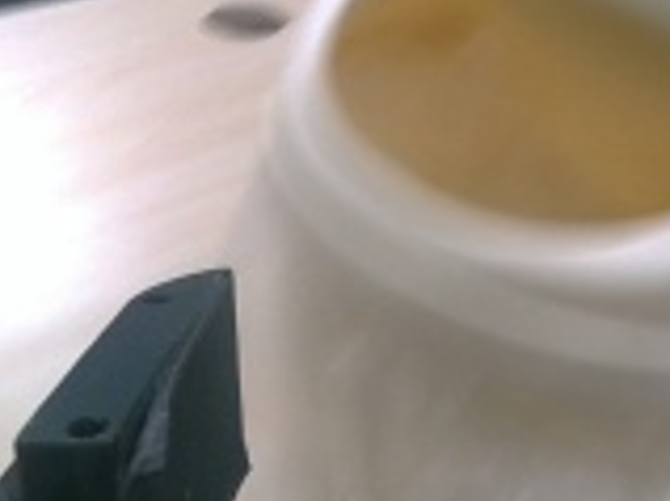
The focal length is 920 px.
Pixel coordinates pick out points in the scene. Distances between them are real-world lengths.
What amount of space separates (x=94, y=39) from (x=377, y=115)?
376 millimetres

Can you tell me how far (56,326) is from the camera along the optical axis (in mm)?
340

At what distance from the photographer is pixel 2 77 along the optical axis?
1.610ft

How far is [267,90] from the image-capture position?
498 millimetres

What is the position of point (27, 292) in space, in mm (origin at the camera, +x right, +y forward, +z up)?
(-115, 354, -16)

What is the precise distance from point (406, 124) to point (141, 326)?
0.415ft

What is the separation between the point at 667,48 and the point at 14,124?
1.203ft

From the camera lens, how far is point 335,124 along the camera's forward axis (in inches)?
6.70

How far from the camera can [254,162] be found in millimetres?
439

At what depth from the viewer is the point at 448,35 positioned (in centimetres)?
20.2

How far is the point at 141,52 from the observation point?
0.53 metres

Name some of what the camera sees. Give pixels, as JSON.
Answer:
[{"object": "blurred bin", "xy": [608, 170]}]

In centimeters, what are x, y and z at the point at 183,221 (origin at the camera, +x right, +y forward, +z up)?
(-6.4, 39.8, 1.2)

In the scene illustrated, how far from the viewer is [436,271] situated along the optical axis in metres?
0.15
